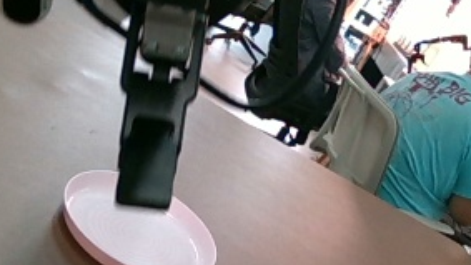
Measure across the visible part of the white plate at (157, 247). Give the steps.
Actual size ≈ 18.3 cm
Opposite edges: (65, 200), (213, 264)
Apparent size = √((213 − 65)² + (264 − 200)²) = 161 px
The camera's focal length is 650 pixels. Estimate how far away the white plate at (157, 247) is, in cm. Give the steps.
Distance = focal length × actual size ÷ apparent size = 650 × 18.3 ÷ 161 = 73.9 cm
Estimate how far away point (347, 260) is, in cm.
103.9
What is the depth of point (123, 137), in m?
0.326
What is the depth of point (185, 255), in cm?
75.5
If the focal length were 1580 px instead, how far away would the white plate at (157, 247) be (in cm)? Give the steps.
Distance = focal length × actual size ÷ apparent size = 1580 × 18.3 ÷ 161 = 179.6 cm
